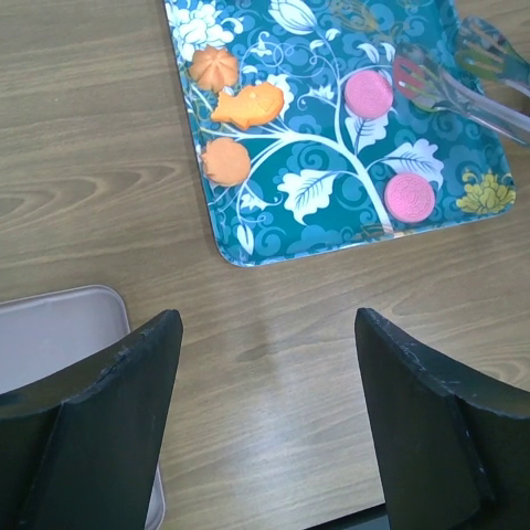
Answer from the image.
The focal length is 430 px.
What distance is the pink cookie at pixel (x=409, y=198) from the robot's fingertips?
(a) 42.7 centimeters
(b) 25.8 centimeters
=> b
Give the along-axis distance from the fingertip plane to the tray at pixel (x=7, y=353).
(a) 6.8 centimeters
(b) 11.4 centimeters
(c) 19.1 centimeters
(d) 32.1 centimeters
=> a
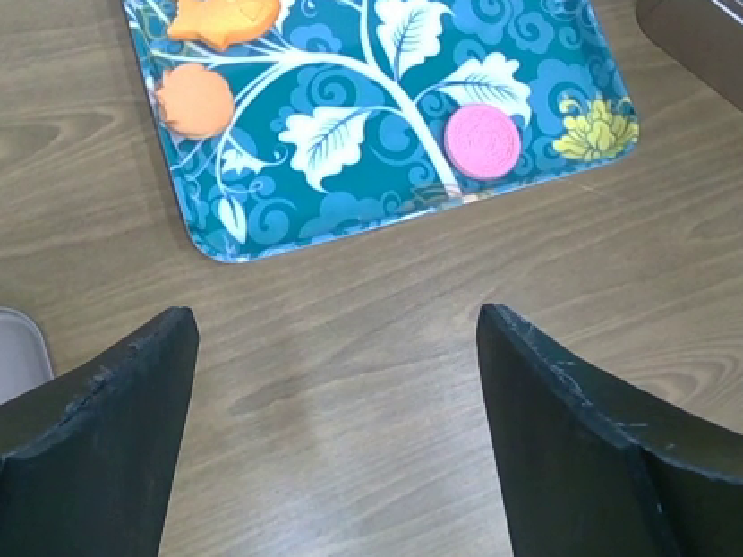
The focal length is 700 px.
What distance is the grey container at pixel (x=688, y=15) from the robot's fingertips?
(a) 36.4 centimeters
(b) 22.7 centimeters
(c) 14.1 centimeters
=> a
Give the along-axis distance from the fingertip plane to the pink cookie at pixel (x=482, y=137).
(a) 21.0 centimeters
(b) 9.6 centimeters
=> a
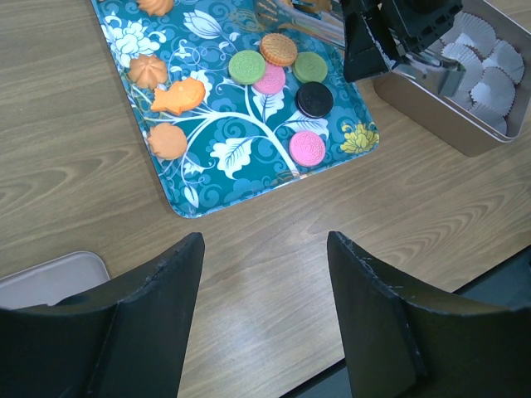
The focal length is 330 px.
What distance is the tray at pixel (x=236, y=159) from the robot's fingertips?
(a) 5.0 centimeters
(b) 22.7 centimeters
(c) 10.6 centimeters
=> b
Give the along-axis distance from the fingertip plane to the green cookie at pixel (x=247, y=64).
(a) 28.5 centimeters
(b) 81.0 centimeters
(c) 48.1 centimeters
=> a
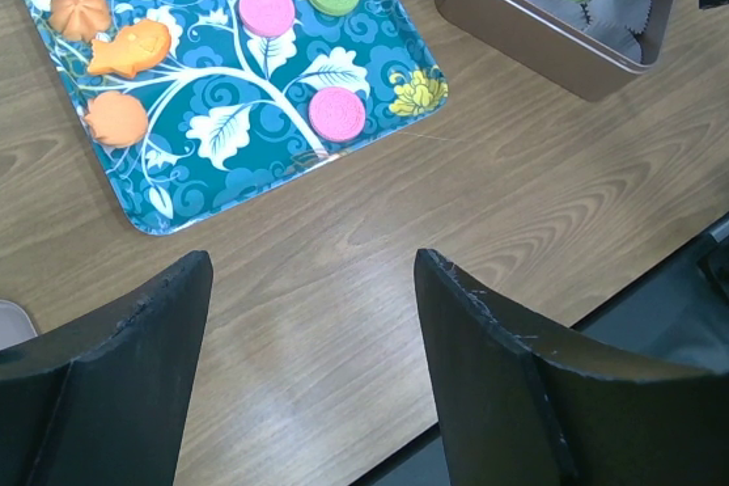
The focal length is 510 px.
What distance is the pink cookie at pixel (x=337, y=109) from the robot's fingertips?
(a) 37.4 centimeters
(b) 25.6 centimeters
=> b
